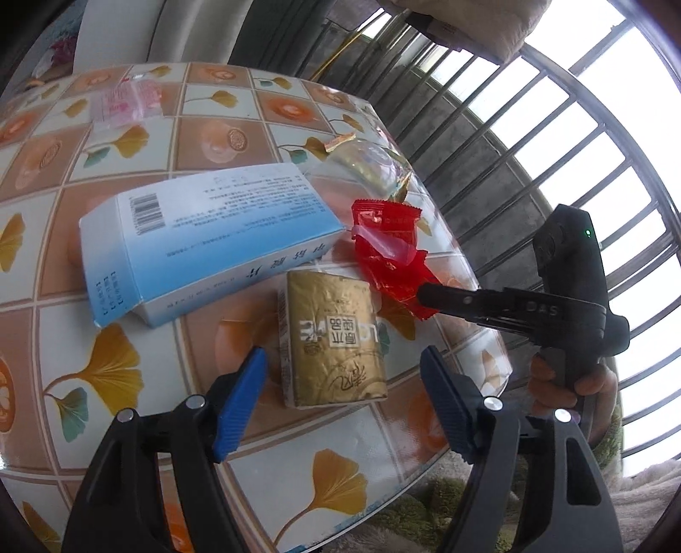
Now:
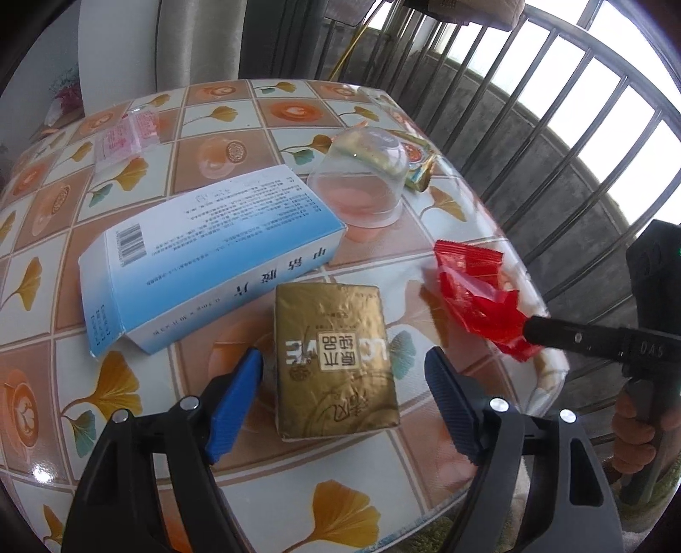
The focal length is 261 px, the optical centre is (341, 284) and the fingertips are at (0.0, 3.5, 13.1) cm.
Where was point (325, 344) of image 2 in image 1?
[333, 324]
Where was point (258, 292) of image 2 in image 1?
[264, 276]
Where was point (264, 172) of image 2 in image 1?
[276, 166]
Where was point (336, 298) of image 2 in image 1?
[340, 288]
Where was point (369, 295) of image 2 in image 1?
[364, 288]
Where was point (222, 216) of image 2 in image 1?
[240, 201]
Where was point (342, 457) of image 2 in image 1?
[336, 426]
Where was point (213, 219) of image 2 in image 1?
[231, 202]
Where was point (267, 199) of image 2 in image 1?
[280, 192]
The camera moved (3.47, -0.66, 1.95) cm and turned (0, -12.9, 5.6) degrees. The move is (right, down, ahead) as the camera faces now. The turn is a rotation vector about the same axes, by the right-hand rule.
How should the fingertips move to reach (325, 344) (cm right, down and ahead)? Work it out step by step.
Same point in image 1: (333, 324)
Lens distortion: small
Without the rotation = (333, 324) rotated by (0, 12.9, -5.6) degrees = (396, 322)
Shift in x = 396 - 325 = 71 px
Pixels from centre = 396 - 341 = 55 px
Depth = (focal length * move right - pixels from centre * move ahead) / shift = (261 * 3.47 - 55 * 1.95) / 71 = (905.67 - 107.25) / 71 = 798.42 / 71 = 11.2 cm
Right of the camera = (x - centre x) * depth / focal length = (325 - 341) * 11.2 / 261 = -0.7 cm
Down from the camera = (y - centre y) * depth / focal length = (344 - 284) * 11.2 / 261 = 2.6 cm
From the fingertips = (right, down, depth) - fingertips = (-0.7, 2.6, 11.2) - (0.0, 3.5, 13.1) = (-0.7, -0.9, -1.9) cm
Between the fingers? maybe
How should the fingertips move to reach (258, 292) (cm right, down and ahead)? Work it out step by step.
Same point in image 1: (264, 276)
Lens distortion: small
Without the rotation = (264, 276) rotated by (0, 12.9, -5.6) degrees = (324, 281)
Shift in x = 324 - 258 = 66 px
Pixels from centre = 324 - 341 = -17 px
Depth = (focal length * move right - pixels from centre * move ahead) / shift = (261 * 3.47 - (-17) * 1.95) / 66 = (905.67 - (-33.15)) / 66 = 938.82 / 66 = 14.2 cm
Right of the camera ~ -4.7 cm
Down from the camera ~ 0.4 cm
From the fingertips = (right, down, depth) - fingertips = (-4.7, 0.4, 14.2) - (0.0, 3.5, 13.1) = (-4.7, -3.1, 1.1) cm
Between the fingers? no
